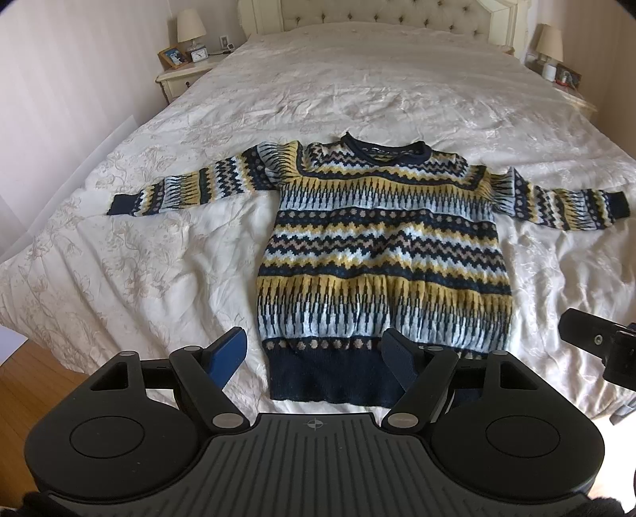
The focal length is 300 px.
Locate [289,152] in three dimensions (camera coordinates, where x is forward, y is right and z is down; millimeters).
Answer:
(554, -46, -227)

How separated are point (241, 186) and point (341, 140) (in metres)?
0.243

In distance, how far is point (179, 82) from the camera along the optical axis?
1449mm

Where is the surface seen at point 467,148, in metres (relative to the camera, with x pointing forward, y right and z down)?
(0.584, 0.361, -0.276)

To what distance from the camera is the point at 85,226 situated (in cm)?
47.2

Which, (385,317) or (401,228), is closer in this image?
(385,317)

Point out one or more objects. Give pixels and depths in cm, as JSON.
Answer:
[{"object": "cream quilted bed", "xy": [357, 79], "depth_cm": 86.1}]

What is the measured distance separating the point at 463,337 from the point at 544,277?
0.651 ft

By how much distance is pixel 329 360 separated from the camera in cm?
35.8

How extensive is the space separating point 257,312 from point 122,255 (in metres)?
0.279

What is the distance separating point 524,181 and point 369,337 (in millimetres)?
456

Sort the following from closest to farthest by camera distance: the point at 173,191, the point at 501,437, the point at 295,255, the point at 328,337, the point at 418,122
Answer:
the point at 501,437, the point at 328,337, the point at 295,255, the point at 173,191, the point at 418,122

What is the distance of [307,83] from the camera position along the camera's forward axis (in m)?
0.857

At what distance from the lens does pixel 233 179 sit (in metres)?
0.549

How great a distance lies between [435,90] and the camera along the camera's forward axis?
0.806 meters

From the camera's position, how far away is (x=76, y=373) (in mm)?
357

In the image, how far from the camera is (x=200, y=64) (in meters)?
1.395

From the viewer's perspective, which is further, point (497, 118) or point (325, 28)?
point (325, 28)
